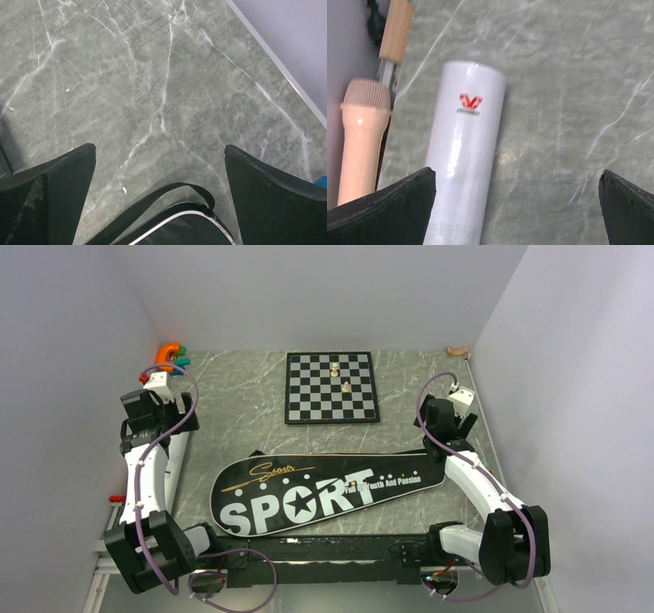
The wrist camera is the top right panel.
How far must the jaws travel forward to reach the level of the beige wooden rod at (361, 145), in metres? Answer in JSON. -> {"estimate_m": 0.094}
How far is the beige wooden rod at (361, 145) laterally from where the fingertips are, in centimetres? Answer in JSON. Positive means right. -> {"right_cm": -17.0}
